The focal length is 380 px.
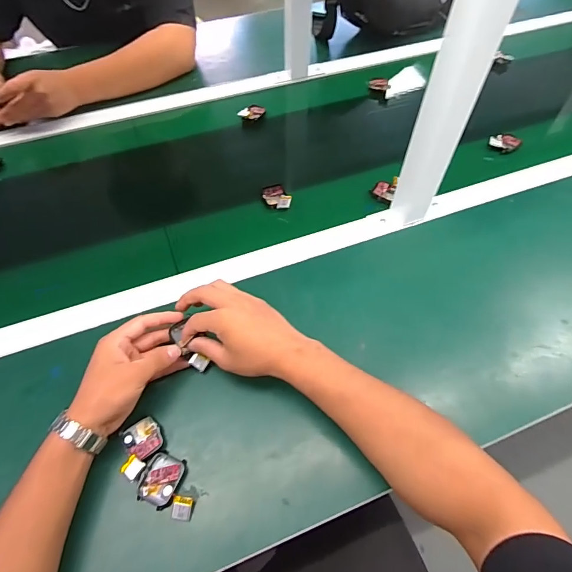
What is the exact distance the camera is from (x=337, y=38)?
33.91 inches

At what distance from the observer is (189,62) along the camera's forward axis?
805 mm

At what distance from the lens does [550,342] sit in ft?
1.573

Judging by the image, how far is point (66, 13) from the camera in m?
0.883

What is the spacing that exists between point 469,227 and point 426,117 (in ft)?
0.663

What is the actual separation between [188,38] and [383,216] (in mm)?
569

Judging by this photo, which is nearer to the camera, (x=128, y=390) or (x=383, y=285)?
(x=128, y=390)

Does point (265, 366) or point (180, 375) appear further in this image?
point (180, 375)

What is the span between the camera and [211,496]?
15.11 inches

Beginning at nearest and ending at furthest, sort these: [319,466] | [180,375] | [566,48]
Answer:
1. [319,466]
2. [180,375]
3. [566,48]

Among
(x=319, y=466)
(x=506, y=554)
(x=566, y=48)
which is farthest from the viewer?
(x=566, y=48)

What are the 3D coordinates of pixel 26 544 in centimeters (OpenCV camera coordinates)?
(-21.4, 21.3, 31.6)

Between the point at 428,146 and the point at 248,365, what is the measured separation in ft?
1.105

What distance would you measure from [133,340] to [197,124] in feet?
2.604

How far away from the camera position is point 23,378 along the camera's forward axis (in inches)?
18.46

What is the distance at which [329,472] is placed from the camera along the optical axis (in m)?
0.389

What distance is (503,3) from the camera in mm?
343

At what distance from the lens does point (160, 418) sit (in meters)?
0.423

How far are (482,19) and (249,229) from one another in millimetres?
372

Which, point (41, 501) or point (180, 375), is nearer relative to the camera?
point (41, 501)

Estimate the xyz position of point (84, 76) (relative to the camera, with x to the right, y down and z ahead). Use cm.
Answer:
(-36.0, -37.3, 68.3)

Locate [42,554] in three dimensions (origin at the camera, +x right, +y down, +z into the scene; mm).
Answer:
(-206, 227, 325)

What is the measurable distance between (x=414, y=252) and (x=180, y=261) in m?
0.335
